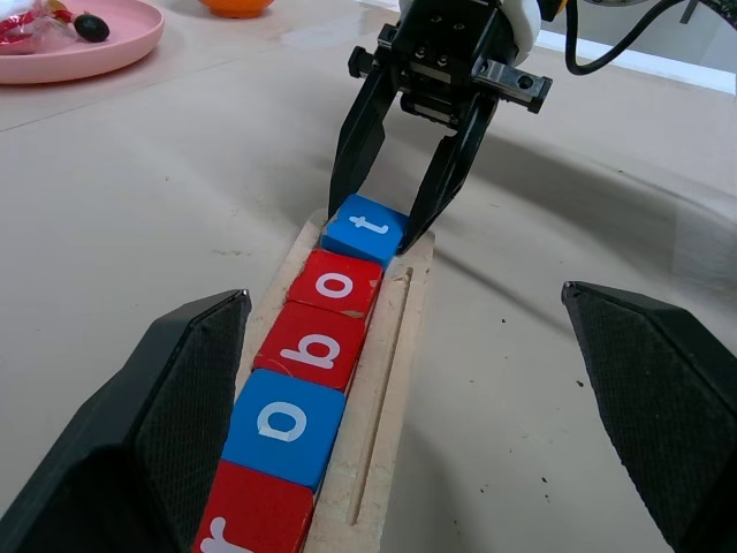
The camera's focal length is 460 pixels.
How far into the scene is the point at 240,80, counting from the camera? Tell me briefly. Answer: Depth: 35.1 cm.
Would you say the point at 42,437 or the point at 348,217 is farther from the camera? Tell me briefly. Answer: The point at 348,217 is more distant.
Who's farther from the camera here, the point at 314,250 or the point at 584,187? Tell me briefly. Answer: The point at 584,187, I'd say.
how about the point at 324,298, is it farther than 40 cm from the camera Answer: no
